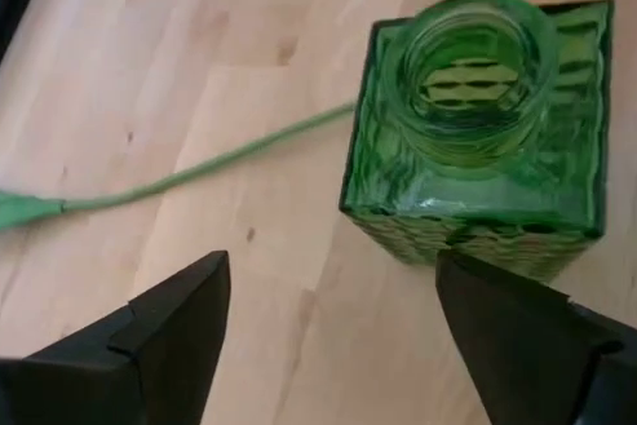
Estimate how far the green vase at column 476, row 171 sits to the left or right of the gripper tips. Give it in cm. Leave out the unit. Use signs: + is right. 2.6
Figure out whether the green stem at column 85, row 204 lies left or right of the hand. left
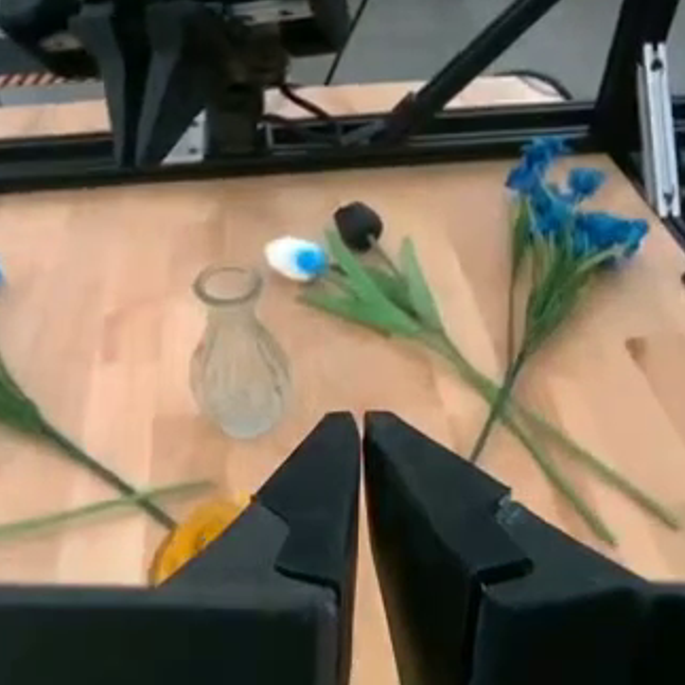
Estimate how far the leaf at column 414, row 283 sits to the left or right of the gripper tips. Give it in cm. Leave out the unit. Positive means right. 7.8
